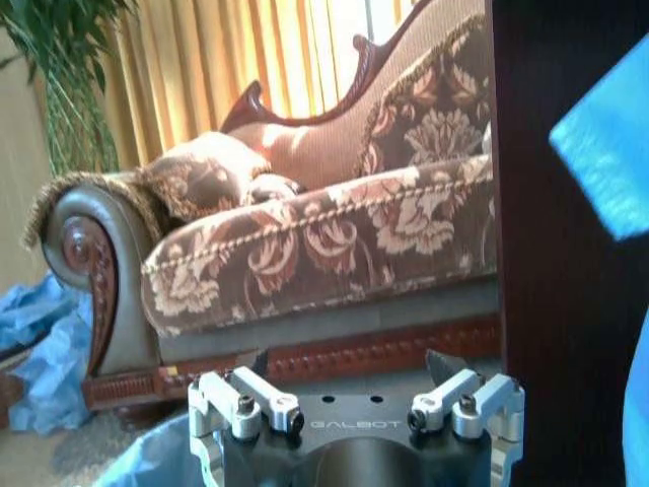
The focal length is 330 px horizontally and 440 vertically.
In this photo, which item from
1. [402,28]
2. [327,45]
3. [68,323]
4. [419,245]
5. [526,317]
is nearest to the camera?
[526,317]

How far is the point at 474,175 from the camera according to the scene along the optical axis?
80.1cm

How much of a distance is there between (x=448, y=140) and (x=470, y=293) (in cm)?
61.8

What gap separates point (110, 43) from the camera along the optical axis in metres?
2.22

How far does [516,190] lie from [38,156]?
2.88 m

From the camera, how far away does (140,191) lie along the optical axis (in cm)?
100.4

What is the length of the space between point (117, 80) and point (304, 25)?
136.0 cm

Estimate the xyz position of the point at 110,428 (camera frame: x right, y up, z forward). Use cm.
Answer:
(-73.3, -45.5, 109.7)

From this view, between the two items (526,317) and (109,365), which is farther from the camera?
(109,365)

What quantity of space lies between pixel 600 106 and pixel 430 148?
1.22 metres

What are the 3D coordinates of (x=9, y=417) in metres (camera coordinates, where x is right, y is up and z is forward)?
(-1.185, -0.473, 1.220)

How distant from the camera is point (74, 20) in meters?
1.66

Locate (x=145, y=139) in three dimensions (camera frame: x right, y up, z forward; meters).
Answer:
(-1.316, 0.590, 2.364)

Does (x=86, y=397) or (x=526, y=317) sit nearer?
(x=526, y=317)

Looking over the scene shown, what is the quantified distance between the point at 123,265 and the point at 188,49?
1720mm

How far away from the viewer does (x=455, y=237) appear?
2.581 ft

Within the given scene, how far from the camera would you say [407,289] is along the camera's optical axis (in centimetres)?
83.2

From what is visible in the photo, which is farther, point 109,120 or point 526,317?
point 109,120

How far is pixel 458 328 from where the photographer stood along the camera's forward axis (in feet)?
2.97

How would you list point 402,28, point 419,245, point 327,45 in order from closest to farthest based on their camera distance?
point 419,245 < point 402,28 < point 327,45

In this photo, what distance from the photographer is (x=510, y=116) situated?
18.45 inches

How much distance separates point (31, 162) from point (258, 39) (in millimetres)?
1645

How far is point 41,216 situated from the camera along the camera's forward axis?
92.6 cm
